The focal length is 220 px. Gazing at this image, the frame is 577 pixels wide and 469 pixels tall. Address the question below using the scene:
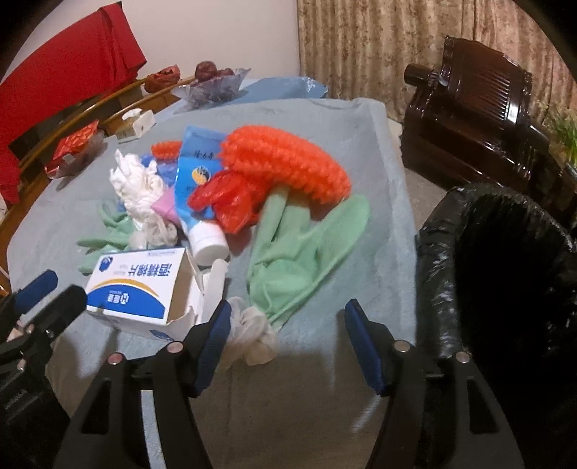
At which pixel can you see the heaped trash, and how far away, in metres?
(230, 201), 0.149 metres

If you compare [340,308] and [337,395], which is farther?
[340,308]

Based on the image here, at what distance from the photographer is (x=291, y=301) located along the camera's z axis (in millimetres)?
135

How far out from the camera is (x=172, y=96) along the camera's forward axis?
39.40 inches

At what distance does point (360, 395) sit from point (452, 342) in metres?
0.058

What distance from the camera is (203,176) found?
0.185 m

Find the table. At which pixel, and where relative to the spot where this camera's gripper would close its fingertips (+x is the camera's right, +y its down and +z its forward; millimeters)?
[379, 224], offset (68, -53, 31)

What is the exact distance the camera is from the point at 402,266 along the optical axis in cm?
13.2

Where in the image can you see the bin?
(505, 281)

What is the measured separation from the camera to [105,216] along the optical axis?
0.573ft

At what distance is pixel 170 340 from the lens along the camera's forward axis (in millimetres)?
123

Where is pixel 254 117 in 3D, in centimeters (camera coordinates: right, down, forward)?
(-6.4, -24.3, 36.4)

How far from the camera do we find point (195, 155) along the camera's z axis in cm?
18.0

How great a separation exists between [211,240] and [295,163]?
0.258ft

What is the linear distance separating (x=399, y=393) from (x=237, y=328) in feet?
0.308

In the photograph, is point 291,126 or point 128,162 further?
point 291,126

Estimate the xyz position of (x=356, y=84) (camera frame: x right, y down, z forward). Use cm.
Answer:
(66.1, -157.7, 166.3)

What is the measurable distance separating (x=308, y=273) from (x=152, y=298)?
0.101m

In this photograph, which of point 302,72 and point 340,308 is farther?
point 302,72

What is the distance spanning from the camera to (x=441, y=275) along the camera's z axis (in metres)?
0.111
